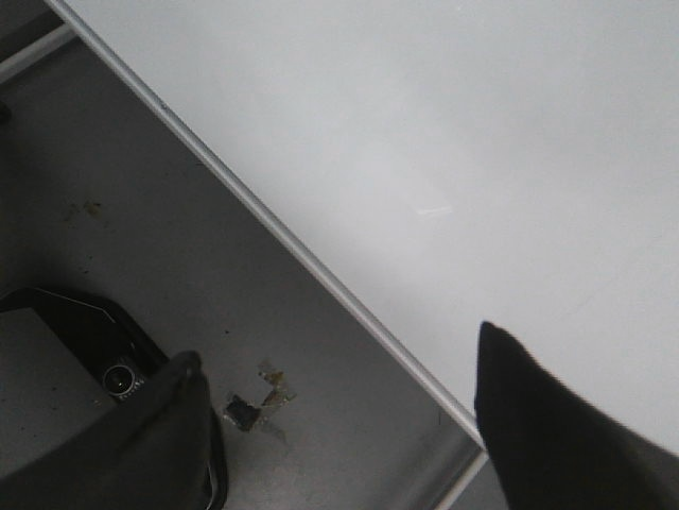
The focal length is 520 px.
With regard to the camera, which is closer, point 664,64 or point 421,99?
point 664,64

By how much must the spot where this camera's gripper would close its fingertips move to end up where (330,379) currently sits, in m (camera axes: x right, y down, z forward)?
(-0.015, 0.261, 1.003)

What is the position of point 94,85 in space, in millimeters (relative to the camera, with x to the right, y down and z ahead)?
(-561, -365, 1225)

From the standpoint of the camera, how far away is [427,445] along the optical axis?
1120 mm

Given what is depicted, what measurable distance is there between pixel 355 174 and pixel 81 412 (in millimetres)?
597

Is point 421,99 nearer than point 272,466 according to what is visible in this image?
Yes

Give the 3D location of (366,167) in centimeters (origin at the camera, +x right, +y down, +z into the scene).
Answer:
(2.3, -5.7, 39.1)

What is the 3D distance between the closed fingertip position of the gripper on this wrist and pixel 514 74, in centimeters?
25.1

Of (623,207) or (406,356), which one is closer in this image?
(623,207)

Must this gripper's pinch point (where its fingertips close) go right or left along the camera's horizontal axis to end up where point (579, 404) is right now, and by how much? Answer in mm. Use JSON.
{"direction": "right", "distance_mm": 36}

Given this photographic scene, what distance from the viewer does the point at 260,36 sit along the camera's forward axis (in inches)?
15.46

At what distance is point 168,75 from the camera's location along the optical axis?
18.17 inches

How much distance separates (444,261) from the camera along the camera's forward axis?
390 mm

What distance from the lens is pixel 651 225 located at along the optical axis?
0.982 feet

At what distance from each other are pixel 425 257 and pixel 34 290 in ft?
2.761

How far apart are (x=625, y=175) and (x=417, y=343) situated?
210 millimetres

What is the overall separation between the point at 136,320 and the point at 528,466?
110.4 centimetres

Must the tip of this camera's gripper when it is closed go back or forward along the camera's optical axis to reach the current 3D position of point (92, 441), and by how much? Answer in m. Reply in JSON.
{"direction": "back", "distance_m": 0.040}

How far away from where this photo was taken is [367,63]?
35.4cm

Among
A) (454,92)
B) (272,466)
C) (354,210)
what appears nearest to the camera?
(454,92)

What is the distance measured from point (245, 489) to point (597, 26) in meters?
1.020

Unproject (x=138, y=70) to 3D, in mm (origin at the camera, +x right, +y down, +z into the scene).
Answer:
(-180, -157, 480)

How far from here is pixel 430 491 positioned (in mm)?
1091

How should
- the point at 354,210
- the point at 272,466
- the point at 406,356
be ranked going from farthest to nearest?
the point at 272,466
the point at 406,356
the point at 354,210

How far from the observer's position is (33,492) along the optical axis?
0.064 m

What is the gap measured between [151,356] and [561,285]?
0.852 metres

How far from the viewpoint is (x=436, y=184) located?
36.5 centimetres
